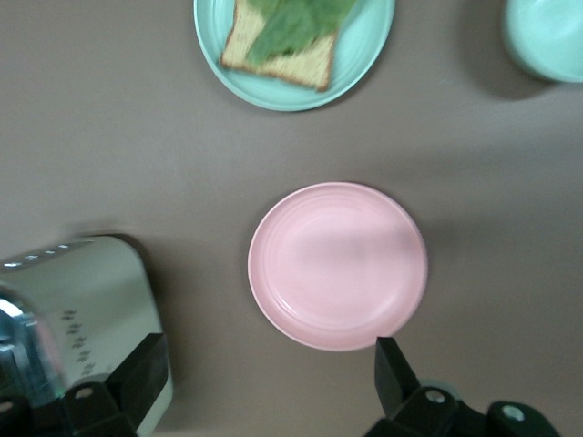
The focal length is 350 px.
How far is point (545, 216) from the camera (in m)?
0.39
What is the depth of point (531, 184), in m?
0.38
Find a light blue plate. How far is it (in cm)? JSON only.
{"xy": [367, 23], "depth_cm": 35.4}
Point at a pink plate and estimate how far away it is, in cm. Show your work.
Position in the image: (339, 257)
Edges: (248, 266), (426, 266)
Size in pixels = 426 - 248 = 178 px
True size ~ 20.4 cm
Distance = focal length * true size / size in pixels = 350 * 20.4 / 178 = 40.1 cm
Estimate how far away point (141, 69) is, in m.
0.40
